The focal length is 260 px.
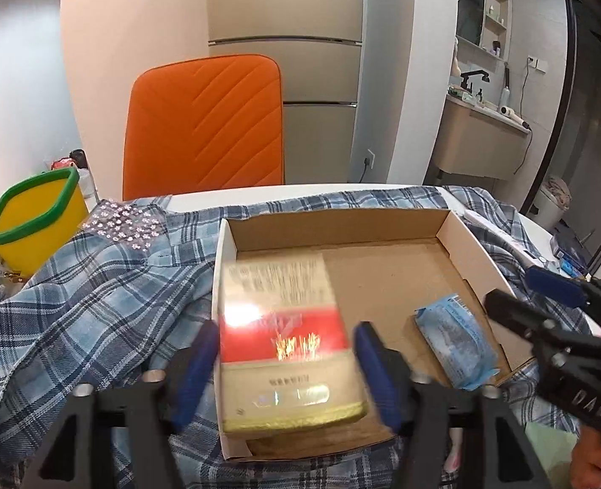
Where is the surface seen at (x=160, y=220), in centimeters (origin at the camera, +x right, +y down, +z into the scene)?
(-15.8, -2.9, 26.4)

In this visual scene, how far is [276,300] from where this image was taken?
11.5 cm

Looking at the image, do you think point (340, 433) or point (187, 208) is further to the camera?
point (187, 208)

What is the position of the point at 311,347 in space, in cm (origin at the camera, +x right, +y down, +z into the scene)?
(0.5, 4.1, 9.9)

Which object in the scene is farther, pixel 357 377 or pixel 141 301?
pixel 141 301

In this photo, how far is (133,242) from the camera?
0.736 feet

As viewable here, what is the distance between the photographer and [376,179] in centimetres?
131.7

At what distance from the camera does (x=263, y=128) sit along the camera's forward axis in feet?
1.391

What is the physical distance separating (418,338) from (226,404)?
0.531 feet

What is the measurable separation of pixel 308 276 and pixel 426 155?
1.275m

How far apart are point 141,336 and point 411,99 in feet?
3.939

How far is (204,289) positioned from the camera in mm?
206

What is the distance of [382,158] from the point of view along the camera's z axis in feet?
3.991

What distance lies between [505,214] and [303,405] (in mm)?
415

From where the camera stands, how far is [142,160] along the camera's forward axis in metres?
0.470

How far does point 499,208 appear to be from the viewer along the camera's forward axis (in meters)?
0.320

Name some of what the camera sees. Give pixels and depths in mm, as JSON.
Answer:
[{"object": "orange chair", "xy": [205, 123], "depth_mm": 436}, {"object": "light blue soft packet", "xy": [455, 339], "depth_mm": 157}, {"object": "blue plaid shirt", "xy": [87, 296], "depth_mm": 146}, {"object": "shallow cardboard tray", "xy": [472, 246], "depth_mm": 222}]

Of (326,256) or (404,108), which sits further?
(404,108)
